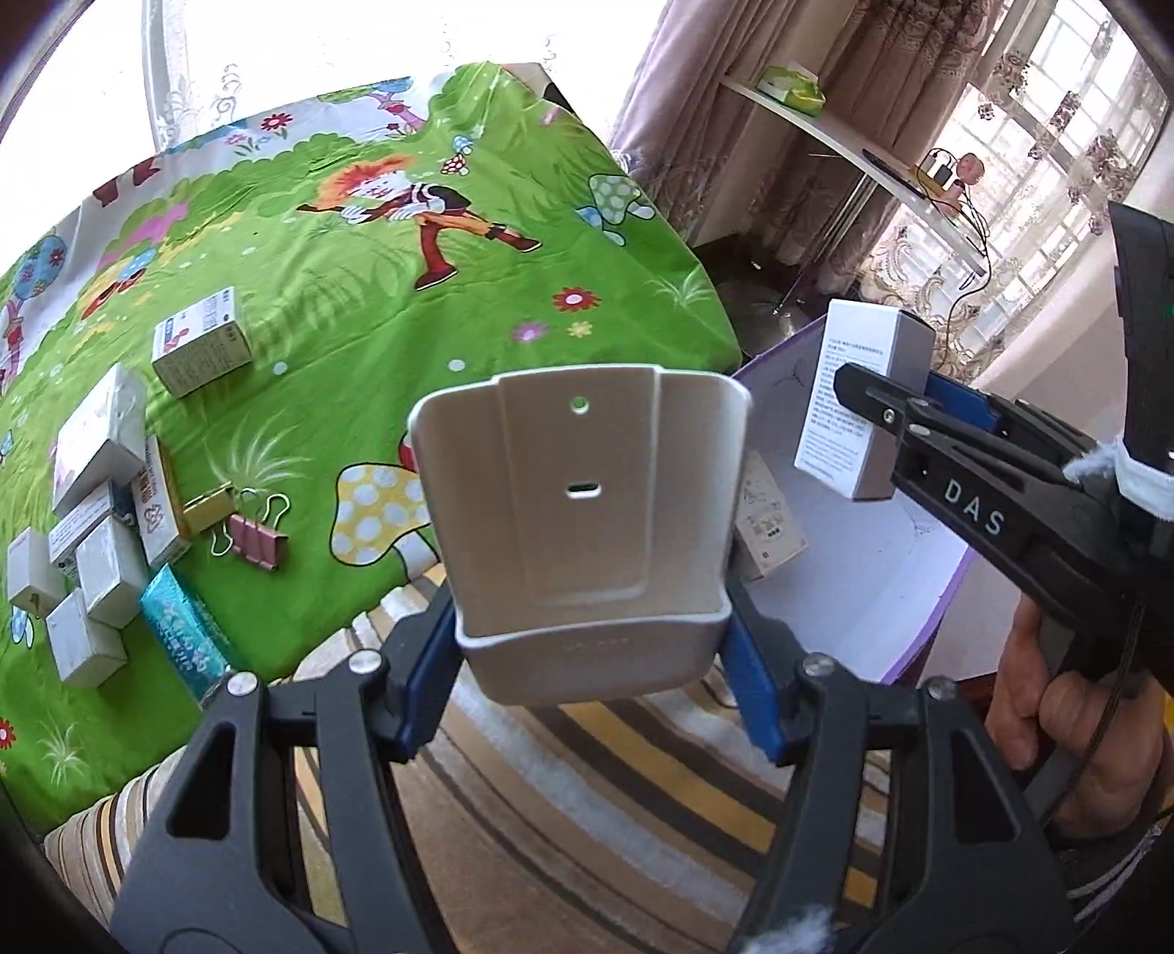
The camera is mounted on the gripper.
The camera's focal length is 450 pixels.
how far away is the green cartoon cloth at <405, 240> from the white plastic holder at <580, 494>
Use a full sentence.
Answer:
The green cartoon cloth at <405, 240> lies at a distance from the white plastic holder at <580, 494> of about 0.331 m.
Looking at the picture, what's the actual width of the white plastic holder at <580, 494>? Use a full sentence.
Answer:
The width of the white plastic holder at <580, 494> is 0.062 m.
Work out whether the white box at <218, 343> or the green cartoon cloth at <405, 240> is the more distant one. Use a full sentence.
Answer:
Of the white box at <218, 343> and the green cartoon cloth at <405, 240>, the more remote from the camera is the green cartoon cloth.
Looking at this photo, what's the depth of the white plastic holder at <580, 494>? Use a full sentence.
Answer:
The camera sees the white plastic holder at <580, 494> at a depth of 0.095 m.
